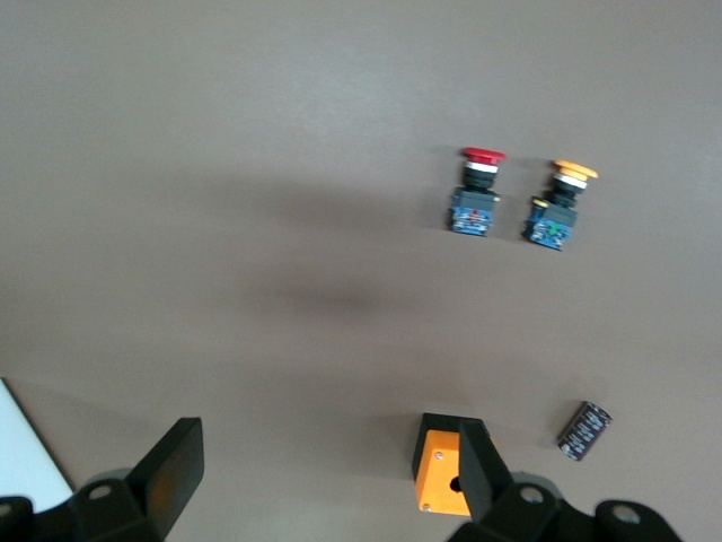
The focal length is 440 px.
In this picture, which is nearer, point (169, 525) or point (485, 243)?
point (169, 525)

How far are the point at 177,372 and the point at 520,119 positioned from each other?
0.43 meters

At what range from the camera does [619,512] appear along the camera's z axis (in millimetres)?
96

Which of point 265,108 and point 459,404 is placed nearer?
point 265,108

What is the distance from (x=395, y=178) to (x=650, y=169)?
251 millimetres

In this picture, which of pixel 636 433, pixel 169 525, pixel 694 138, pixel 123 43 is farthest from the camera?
pixel 636 433

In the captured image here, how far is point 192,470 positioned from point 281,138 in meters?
0.32

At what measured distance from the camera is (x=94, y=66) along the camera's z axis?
0.38m

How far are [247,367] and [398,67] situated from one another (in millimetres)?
336

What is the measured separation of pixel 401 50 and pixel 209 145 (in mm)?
194

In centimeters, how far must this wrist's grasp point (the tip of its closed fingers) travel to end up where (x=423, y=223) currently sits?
29.7

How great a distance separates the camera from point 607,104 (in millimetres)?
405

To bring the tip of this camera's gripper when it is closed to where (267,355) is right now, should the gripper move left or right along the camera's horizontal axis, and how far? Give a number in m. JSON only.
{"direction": "left", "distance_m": 0.092}

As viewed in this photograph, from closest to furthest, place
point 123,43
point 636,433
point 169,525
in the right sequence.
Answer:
point 169,525 → point 123,43 → point 636,433

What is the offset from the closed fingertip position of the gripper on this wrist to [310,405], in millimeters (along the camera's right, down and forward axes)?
(-48, 89, 323)

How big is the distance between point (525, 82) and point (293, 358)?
1.162ft

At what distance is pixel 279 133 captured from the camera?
402 millimetres

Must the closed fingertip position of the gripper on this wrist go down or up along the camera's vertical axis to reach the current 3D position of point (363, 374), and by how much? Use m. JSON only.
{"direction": "down", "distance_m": 0.051}

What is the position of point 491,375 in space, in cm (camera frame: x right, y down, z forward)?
(14.1, 11.4, 48.3)

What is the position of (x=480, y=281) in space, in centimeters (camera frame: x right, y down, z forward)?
(12.0, 0.9, 45.1)

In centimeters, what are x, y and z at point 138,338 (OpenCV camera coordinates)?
(-23.7, 6.9, 45.6)

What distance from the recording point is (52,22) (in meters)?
0.37

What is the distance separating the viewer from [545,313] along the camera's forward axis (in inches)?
18.27

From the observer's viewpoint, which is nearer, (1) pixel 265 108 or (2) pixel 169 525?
(2) pixel 169 525

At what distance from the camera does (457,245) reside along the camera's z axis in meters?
0.44

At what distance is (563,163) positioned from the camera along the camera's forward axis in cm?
40.1

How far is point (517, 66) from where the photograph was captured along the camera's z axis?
393mm
